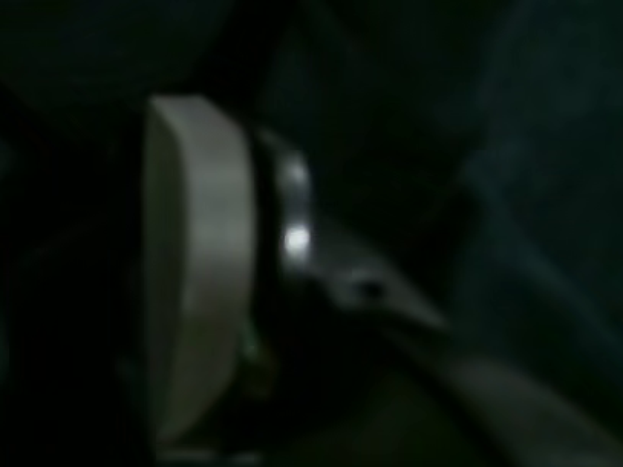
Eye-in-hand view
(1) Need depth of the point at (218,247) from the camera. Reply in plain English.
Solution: Relative to the camera, the point at (218,247) sits at a depth of 8.9 cm.
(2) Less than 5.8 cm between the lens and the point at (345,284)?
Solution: no
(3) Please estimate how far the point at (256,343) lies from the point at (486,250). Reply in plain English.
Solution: distance from the point at (256,343) to the point at (486,250) is roughly 7.7 cm
